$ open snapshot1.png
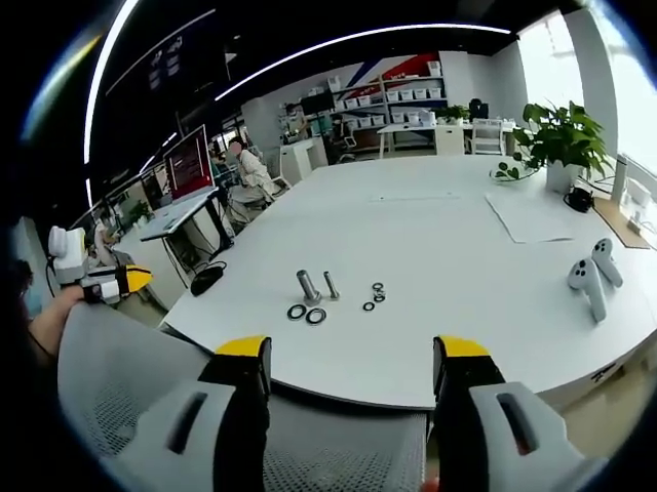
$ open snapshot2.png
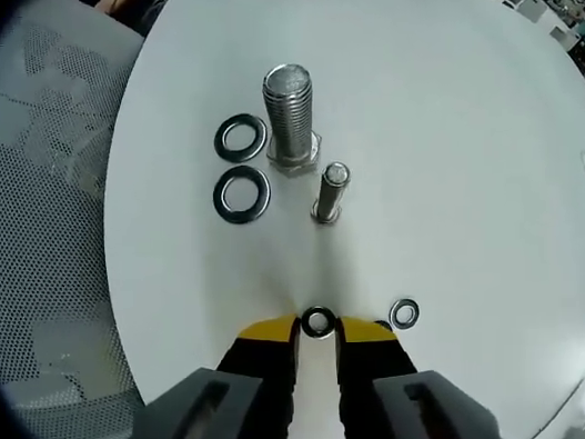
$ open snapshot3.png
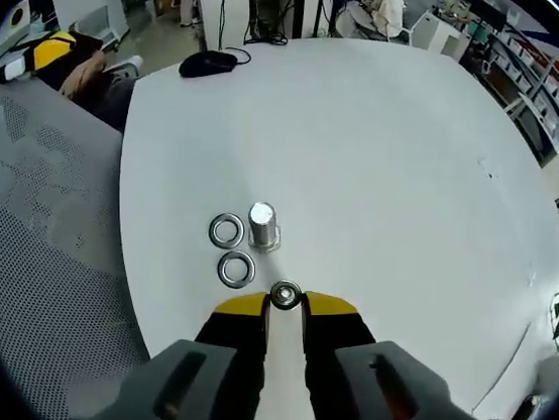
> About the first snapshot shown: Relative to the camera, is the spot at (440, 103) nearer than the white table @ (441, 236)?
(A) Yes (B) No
B
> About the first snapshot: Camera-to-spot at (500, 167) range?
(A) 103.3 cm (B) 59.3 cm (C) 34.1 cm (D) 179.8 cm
B
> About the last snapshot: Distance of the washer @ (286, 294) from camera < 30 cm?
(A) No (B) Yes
B
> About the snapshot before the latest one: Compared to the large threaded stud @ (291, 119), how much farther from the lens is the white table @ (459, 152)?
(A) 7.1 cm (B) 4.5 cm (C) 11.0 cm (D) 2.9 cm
B
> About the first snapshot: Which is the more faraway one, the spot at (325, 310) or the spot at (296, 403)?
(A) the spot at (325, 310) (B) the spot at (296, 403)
A
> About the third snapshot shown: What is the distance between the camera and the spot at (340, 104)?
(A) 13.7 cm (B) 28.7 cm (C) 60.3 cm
B
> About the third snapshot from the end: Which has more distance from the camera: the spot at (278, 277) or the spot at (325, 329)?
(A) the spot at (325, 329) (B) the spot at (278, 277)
B
